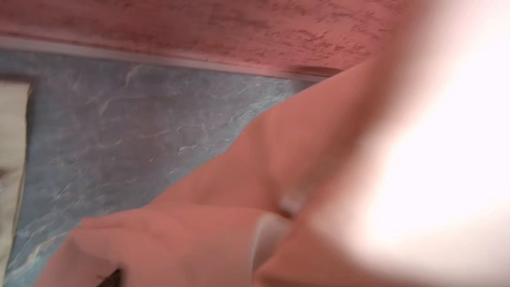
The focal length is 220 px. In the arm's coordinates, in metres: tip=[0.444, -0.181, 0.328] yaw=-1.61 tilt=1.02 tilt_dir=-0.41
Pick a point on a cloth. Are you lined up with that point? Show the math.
Cloth: pixel (5, 100)
Going straight down, the gripper lands at: (157, 250)
Error right in the image: about -0.217 m
Error up in the image: about 0.165 m
Image right, in the arm's axes = (cos(yaw), sin(yaw)) = (cos(-1.61), sin(-1.61)) = (-0.039, -0.999)
Image up, in the arm's axes = (-sin(yaw), cos(yaw)) = (0.999, -0.039)
Move = error right * image right + error up * image up = -0.217 * (-0.039, -0.999) + 0.165 * (0.999, -0.039) = (0.173, 0.210) m
Target = tip + move = (0.444, -0.181) + (0.173, 0.210) = (0.617, 0.029) m
Distance to move = sqrt(0.173^2 + 0.210^2) = 0.272 m
Lined up (within 0.02 m)? 0.272 >= 0.02, so no
